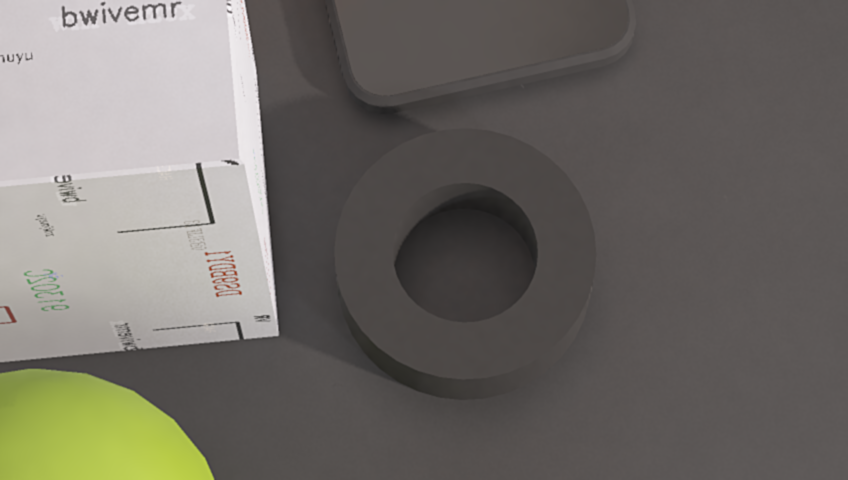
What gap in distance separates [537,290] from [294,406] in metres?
0.061

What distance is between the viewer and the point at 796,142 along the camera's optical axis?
64.1cm

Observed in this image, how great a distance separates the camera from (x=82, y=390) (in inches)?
22.15

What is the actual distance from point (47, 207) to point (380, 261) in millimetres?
109

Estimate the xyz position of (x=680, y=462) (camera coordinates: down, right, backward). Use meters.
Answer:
(0.049, 0.057, -0.619)

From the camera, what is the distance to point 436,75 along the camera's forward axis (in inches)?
25.07

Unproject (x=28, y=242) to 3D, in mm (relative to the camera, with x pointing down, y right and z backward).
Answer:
(0, -77, -543)

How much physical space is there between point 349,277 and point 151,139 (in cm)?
11.0

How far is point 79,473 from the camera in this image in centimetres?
54.5

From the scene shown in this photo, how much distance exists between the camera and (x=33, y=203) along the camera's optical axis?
0.520 m

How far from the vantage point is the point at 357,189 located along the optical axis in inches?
24.31

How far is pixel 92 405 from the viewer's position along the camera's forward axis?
0.559m

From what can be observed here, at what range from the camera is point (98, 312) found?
0.595 meters

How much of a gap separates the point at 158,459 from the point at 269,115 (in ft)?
0.375

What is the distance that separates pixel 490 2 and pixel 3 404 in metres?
0.158

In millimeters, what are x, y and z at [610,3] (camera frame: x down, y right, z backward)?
(-54, 43, -642)

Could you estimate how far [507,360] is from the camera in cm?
60.6

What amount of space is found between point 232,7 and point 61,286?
0.081m
